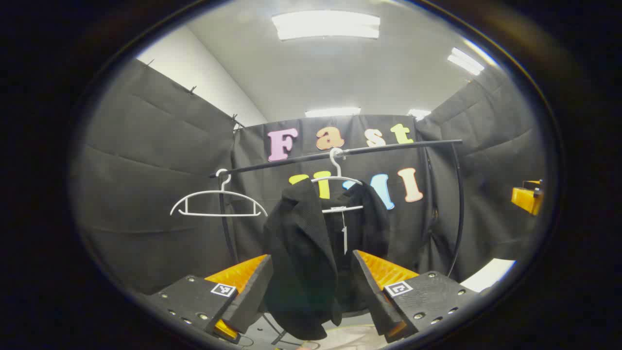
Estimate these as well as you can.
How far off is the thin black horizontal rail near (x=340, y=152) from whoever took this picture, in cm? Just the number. 47.1
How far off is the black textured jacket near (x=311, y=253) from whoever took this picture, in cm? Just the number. 29.8
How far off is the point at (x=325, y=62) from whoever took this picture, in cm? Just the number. 169.3
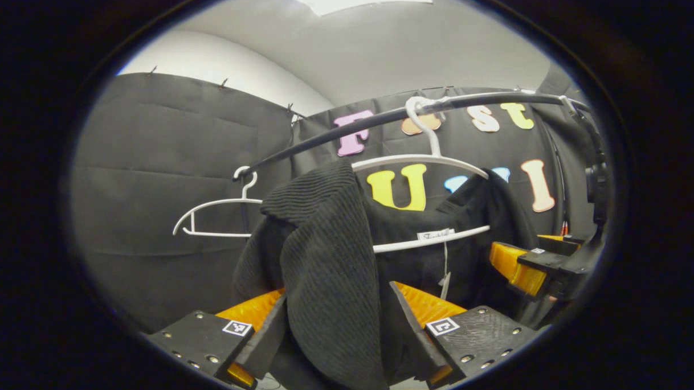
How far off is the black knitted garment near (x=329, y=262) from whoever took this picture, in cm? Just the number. 10.4
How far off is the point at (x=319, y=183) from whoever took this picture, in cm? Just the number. 14.0
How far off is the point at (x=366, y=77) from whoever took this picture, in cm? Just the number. 215.5
